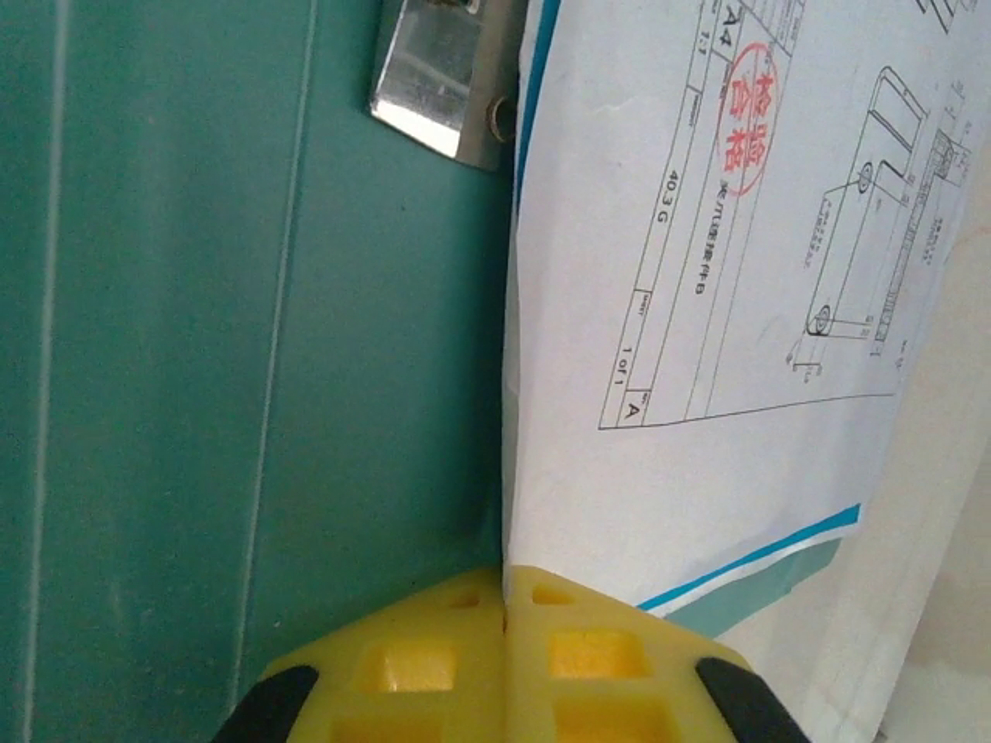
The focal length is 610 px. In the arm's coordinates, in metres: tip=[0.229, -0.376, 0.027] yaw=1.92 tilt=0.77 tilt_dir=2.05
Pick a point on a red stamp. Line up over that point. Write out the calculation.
Red stamp: at (751, 132)
Spot straight below the gripper: (474, 574)
Gap right in the image ~ 0.064 m
Gap up in the image ~ 0.066 m
Image right, in the arm's axes = (cos(yaw), sin(yaw)) = (cos(1.92), sin(1.92)) = (-0.342, 0.940)
Image up, in the arm's axes = (-sin(yaw), cos(yaw)) = (-0.940, -0.342)
Move = gap right * image right + gap up * image up = 0.064 * (-0.342, 0.940) + 0.066 * (-0.940, -0.342) = (-0.084, 0.038) m
New position = tip + move = (0.229, -0.376) + (-0.084, 0.038) = (0.145, -0.338) m
Distance to move = sqrt((-0.084)**2 + 0.038**2) = 0.092 m
Already lined up (within 0.02 m)? 0.092 >= 0.02, so no
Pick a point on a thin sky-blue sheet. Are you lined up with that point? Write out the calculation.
Thin sky-blue sheet: at (830, 522)
Spot straight below the gripper: (474, 574)
Gap right in the image ~ 0.156 m
Gap up in the image ~ -0.062 m (measured parallel to the ground, though from here the point appears above the landing spot)
Image right, in the arm's axes = (cos(yaw), sin(yaw)) = (cos(1.92), sin(1.92)) = (-0.342, 0.940)
Image up, in the arm's axes = (-sin(yaw), cos(yaw)) = (-0.940, -0.342)
Move = gap right * image right + gap up * image up = 0.156 * (-0.342, 0.940) + (-0.062) * (-0.940, -0.342) = (0.005, 0.168) m
New position = tip + move = (0.229, -0.376) + (0.005, 0.168) = (0.234, -0.208) m
Distance to move = sqrt(0.005**2 + 0.168**2) = 0.168 m
Lined up (within 0.02 m)? 0.168 >= 0.02, so no
